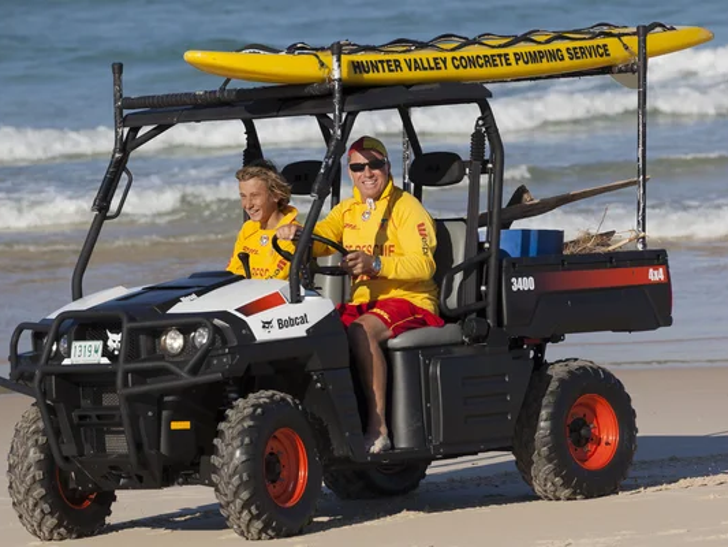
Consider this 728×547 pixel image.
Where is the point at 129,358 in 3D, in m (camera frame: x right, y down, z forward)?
(-0.92, 0.33, 14.78)

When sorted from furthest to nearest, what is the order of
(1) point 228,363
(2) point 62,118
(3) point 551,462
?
1. (2) point 62,118
2. (3) point 551,462
3. (1) point 228,363

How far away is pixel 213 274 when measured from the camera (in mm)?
16124

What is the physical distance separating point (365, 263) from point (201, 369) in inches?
55.6

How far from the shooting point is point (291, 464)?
50.3 feet

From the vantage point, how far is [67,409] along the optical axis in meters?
15.0

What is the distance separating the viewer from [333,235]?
16984mm

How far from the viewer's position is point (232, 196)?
150 ft

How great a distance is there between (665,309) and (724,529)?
125 inches

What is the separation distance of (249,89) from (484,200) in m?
23.4

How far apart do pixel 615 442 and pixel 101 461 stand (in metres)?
3.57

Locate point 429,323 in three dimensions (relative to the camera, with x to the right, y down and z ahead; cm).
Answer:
(29, 22, 1650)

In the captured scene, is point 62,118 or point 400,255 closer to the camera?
point 400,255

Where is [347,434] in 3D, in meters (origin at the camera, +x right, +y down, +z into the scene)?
(-0.07, 0.67, 15.68)

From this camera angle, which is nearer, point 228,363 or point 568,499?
point 228,363

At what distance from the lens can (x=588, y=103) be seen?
5654 centimetres

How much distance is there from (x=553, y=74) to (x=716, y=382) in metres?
7.35

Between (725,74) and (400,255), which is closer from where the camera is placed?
(400,255)

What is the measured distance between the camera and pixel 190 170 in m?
49.3

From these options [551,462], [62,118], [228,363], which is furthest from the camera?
[62,118]

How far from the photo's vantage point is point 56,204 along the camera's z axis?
4546 cm

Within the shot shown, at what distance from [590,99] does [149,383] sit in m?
42.6

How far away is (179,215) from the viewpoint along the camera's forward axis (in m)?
44.2
